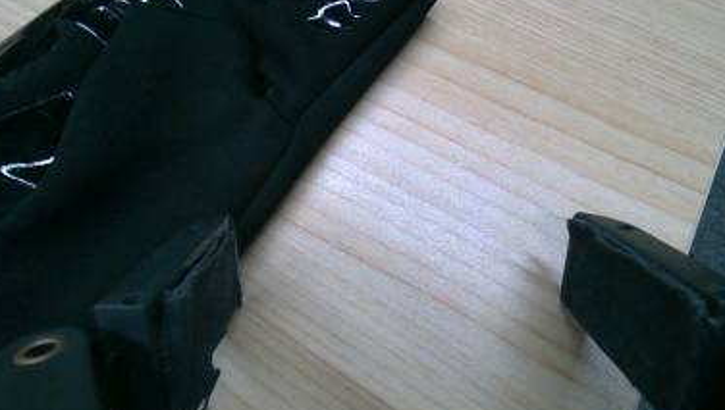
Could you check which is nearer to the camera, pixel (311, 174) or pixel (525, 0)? pixel (311, 174)
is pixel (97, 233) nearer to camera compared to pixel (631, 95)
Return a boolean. true
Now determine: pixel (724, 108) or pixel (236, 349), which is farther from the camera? pixel (724, 108)
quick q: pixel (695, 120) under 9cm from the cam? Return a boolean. false
